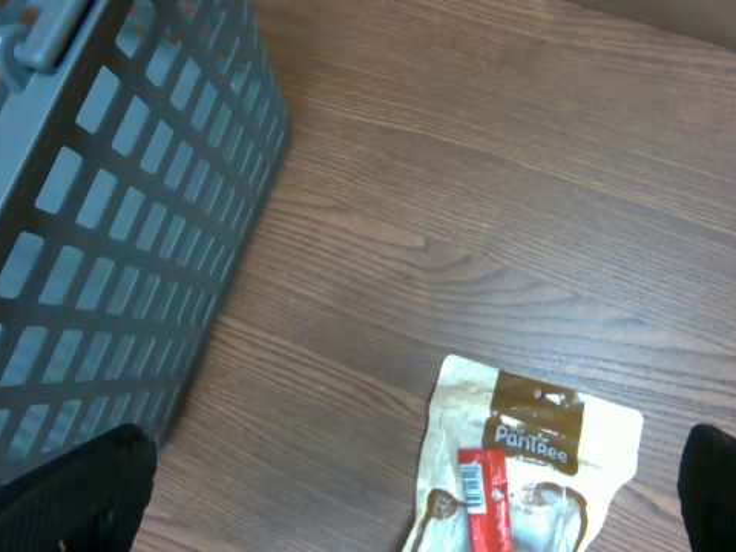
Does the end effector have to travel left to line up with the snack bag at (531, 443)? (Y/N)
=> N
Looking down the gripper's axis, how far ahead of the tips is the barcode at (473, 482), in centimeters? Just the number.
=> 18.4
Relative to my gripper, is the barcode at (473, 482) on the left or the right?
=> right
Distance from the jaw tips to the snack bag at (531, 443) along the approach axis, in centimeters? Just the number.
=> 20.2
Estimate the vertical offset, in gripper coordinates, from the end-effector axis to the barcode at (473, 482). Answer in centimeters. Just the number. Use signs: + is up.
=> -21.5
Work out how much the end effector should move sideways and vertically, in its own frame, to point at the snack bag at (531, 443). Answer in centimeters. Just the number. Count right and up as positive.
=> (9.0, -19.6)
